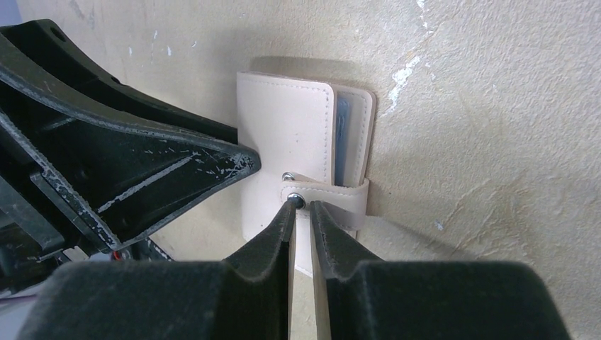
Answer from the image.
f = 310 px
Q: Do we move right or left to line up with the blue-grey credit card?
A: Should be right.
Q: With 6cm more along my pointing direction, would I still be short of the wallet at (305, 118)?
A: no
Q: How far forward until the jaws are level with the blue-grey credit card in cm?
A: Estimated 2.8cm.
